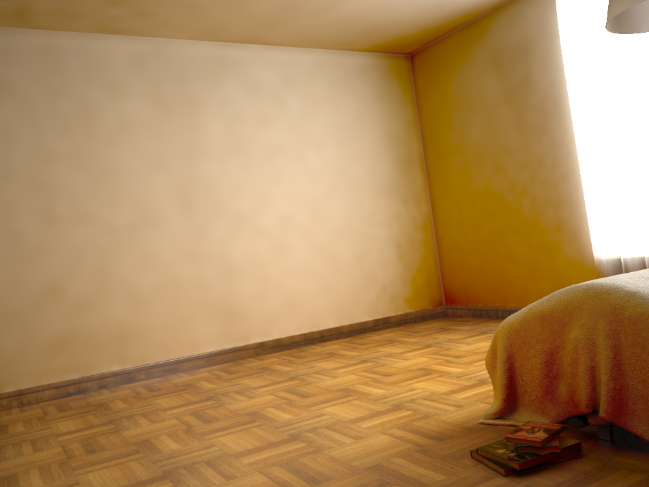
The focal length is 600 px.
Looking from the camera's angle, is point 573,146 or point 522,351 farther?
point 573,146

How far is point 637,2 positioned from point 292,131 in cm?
327

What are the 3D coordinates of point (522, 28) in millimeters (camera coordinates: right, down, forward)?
(1506, -1627, 4472)

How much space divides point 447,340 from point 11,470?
2.79m

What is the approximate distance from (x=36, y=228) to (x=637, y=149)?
3.89 metres

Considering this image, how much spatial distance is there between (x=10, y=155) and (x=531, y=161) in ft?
12.1

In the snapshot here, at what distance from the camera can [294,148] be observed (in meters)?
4.95

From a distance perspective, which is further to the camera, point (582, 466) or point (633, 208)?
point (633, 208)

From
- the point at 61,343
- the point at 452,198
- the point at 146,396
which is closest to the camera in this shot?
the point at 146,396

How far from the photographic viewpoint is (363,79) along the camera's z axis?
535 cm

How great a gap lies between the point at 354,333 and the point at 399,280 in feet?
2.13

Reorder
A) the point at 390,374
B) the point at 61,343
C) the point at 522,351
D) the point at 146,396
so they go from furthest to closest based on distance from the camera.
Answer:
the point at 61,343, the point at 146,396, the point at 390,374, the point at 522,351

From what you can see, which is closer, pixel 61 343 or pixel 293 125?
pixel 61 343

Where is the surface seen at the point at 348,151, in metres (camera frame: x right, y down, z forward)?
(0.21, -0.81, 5.21)

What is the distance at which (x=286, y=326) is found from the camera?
189 inches

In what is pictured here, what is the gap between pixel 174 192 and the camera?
14.5ft

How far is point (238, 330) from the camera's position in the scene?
15.1 ft

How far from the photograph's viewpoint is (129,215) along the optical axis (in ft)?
14.0

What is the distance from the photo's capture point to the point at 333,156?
513 cm

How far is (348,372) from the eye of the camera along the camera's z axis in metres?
3.64

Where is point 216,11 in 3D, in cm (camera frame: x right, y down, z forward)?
(-76, -162, 408)

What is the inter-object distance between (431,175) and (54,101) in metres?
3.24

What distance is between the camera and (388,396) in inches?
116
